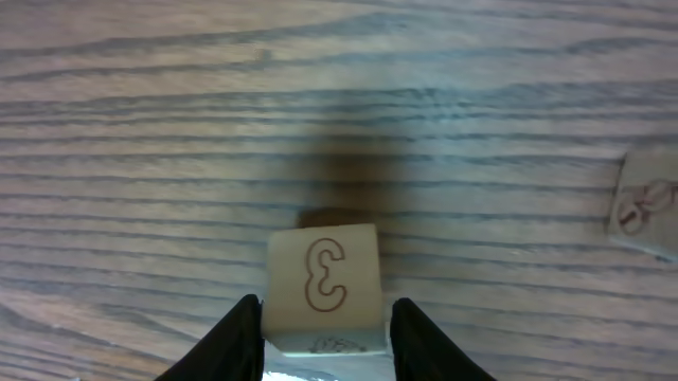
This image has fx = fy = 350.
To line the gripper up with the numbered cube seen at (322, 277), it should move 0.3 cm to the left and 1.7 cm up.
